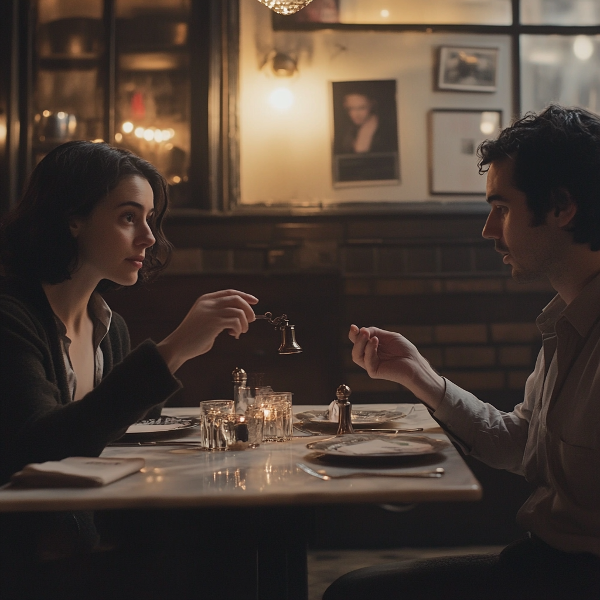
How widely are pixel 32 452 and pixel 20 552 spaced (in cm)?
20

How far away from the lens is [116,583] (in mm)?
1281

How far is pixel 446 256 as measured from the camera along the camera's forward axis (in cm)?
401

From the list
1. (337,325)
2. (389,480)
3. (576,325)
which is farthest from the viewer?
(337,325)

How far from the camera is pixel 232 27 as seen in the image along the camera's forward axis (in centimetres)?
402

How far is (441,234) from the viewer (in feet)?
13.2

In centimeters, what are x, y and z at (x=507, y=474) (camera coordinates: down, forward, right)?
(78, 312, 93)

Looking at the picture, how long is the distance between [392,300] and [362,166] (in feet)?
2.64

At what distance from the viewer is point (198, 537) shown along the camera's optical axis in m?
1.21

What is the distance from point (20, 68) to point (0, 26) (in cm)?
26

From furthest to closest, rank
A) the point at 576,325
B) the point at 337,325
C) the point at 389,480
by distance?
the point at 337,325 > the point at 576,325 > the point at 389,480

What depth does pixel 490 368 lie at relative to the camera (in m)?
4.02

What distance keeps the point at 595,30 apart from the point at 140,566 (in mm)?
4049

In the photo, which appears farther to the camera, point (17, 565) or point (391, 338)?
point (391, 338)

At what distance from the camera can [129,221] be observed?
180 cm

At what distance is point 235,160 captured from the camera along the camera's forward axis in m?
4.01

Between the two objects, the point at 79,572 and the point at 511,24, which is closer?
the point at 79,572

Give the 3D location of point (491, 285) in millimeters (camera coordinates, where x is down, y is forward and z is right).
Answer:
(-86, 3994, 1106)

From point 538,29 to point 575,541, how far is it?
11.7ft

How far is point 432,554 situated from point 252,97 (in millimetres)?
2645

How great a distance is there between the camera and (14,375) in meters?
1.34

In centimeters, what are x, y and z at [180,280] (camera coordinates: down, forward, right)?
(-10, 355, -61)

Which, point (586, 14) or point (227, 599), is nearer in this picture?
point (227, 599)
